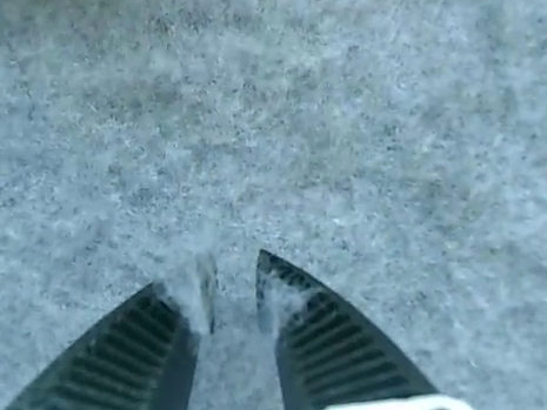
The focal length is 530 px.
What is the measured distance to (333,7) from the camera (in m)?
0.138

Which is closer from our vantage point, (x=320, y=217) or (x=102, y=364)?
(x=102, y=364)

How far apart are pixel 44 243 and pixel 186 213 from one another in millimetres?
38

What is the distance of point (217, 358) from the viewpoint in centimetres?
13.3

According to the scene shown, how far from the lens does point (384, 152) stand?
13.6 centimetres

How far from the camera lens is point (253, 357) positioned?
133 mm

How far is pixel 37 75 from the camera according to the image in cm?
13.9

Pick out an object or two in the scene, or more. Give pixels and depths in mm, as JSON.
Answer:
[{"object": "grey carpet", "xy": [388, 85], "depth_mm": 137}]

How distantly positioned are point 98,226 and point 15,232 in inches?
0.87

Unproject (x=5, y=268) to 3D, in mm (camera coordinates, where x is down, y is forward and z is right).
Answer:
(17, 136, -70)

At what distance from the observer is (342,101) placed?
0.137 m

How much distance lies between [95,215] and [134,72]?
0.129 ft

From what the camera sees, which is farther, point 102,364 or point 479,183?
point 479,183

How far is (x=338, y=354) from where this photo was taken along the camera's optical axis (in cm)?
9.9

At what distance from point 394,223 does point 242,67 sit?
56 mm

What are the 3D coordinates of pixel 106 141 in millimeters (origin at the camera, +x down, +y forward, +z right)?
(-17, 137, -44)

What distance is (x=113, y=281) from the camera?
0.443ft
